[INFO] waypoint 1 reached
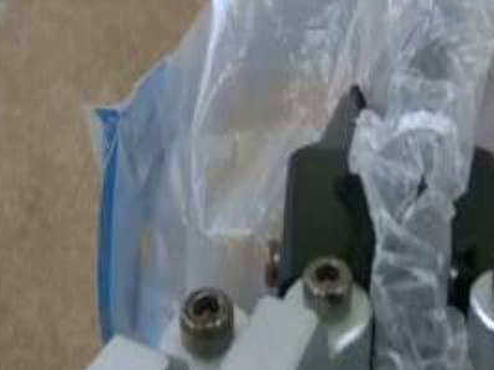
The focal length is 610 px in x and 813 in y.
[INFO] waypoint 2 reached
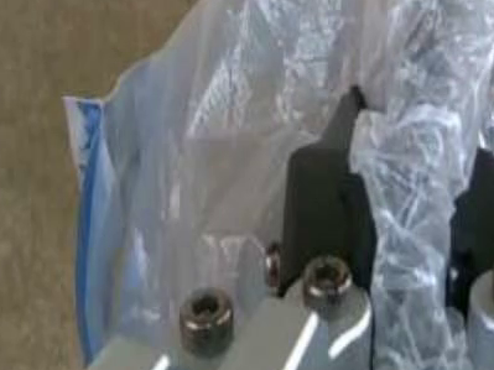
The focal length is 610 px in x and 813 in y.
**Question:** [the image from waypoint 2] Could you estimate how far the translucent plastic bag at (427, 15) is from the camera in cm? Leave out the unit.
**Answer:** 10.0

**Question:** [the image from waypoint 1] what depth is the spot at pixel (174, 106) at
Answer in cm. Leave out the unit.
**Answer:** 14.2

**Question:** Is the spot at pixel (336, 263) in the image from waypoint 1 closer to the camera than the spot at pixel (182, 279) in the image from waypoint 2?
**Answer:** Yes.

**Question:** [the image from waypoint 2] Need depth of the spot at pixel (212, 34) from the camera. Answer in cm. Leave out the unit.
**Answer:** 13.1

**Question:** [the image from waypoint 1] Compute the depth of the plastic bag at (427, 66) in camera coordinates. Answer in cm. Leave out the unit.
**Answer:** 10.6

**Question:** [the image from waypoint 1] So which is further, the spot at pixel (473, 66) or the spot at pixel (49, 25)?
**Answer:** spot at pixel (49, 25)

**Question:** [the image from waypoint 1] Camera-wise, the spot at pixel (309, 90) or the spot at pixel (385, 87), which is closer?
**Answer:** spot at pixel (385, 87)

